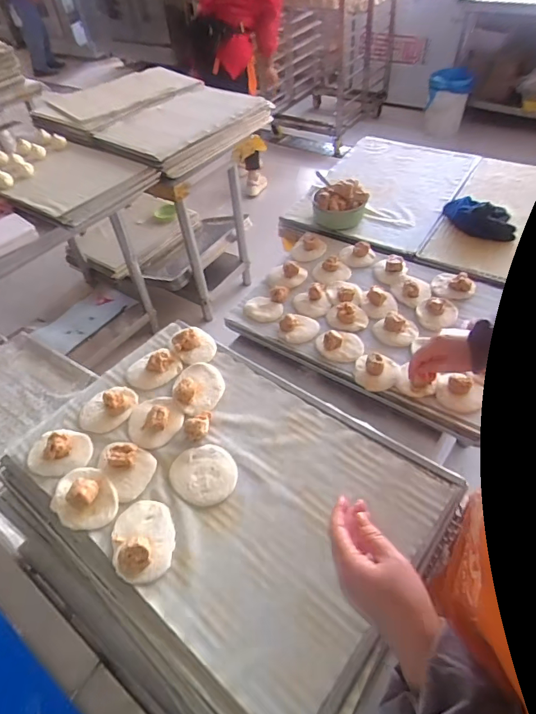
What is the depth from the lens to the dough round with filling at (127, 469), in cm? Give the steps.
Edges: (109, 444), (140, 495)
Real span parallel to the image plane: about 9.2 cm
Span in the image = sqrt((140 - 109)^2 + (495 - 444)^2) = 60 px
Focal length: about 450 px
Distance from the camera = focal length * real span / span in the image = 450 * 9.2 / 60 = 69.0 cm
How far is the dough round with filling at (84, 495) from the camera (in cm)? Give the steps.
Edges: (50, 502), (118, 502)
Real span parallel to the image plane: about 9.9 cm
Span in the image = 118 - 50 = 68 px
Distance from the camera = focal length * real span / span in the image = 450 * 9.9 / 68 = 65.5 cm
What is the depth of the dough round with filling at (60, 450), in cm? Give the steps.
Edges: (28, 453), (93, 453)
Real span parallel to the image plane: about 10.2 cm
Span in the image = 93 - 28 = 65 px
Distance from the camera = focal length * real span / span in the image = 450 * 10.2 / 65 = 70.6 cm
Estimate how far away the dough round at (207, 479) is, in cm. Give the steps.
Edges: (168, 476), (238, 476)
Real span parallel to the image plane: about 10.6 cm
Span in the image = 238 - 168 = 70 px
Distance from the camera = focal length * real span / span in the image = 450 * 10.6 / 70 = 68.1 cm
